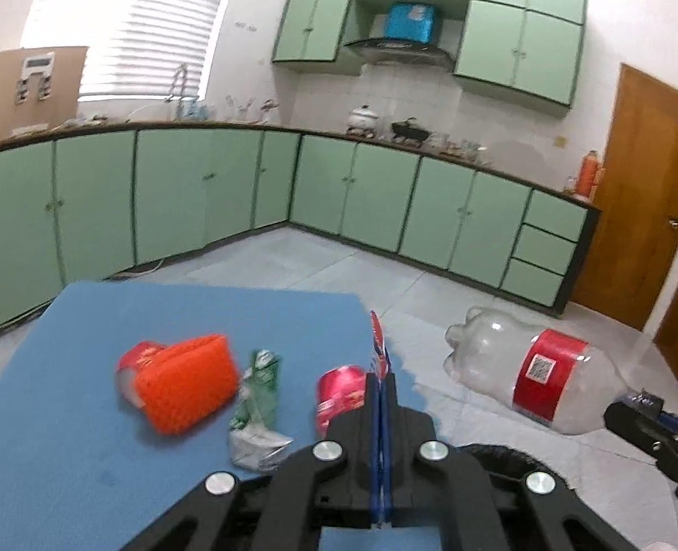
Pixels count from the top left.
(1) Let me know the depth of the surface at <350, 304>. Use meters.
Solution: 0.581 m
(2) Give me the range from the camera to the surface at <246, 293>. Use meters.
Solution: 0.568 m
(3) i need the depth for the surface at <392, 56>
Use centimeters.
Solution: 227.0 cm
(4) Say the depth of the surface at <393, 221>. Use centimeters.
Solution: 232.8 cm
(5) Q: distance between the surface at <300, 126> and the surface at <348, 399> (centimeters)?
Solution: 317.3 cm
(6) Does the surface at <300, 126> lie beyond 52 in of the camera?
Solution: Yes
